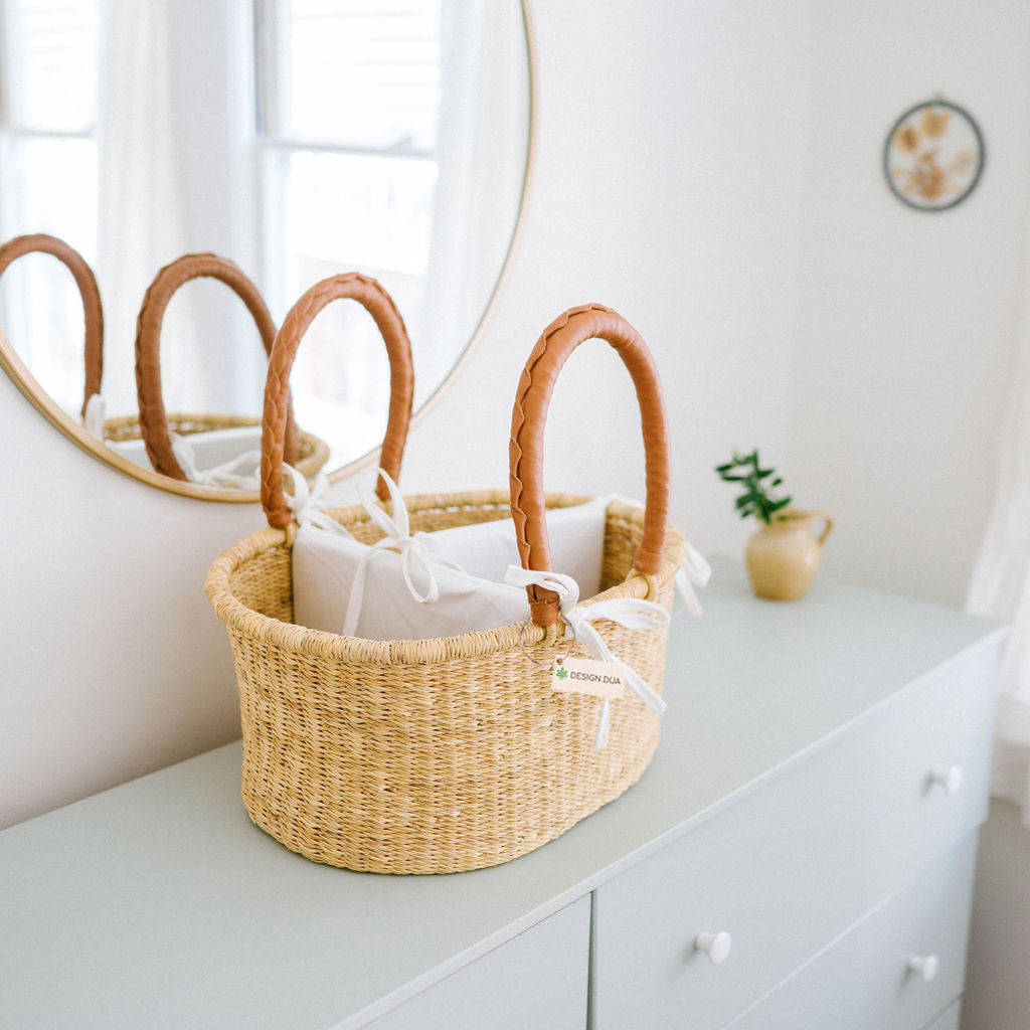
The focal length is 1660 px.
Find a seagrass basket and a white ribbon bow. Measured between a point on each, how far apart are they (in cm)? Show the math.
Seagrass basket: pixel (441, 697), depth ≈ 133.7 cm
White ribbon bow: pixel (591, 638), depth ≈ 135.9 cm
Gap across the image ≈ 13.1 cm
Depth gap = 135.9 - 133.7 = 2.2 cm
Straight-line distance = √(gap across the image² + depth gap²) = √(13.1² + 2.2²) = 13.3 cm
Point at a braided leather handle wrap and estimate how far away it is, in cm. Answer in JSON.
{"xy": [533, 440], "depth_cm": 133.0}
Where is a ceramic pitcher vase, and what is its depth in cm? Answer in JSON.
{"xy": [787, 554], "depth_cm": 194.8}
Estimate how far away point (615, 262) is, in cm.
203.7
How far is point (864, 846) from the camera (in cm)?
172.5
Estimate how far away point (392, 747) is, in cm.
135.5
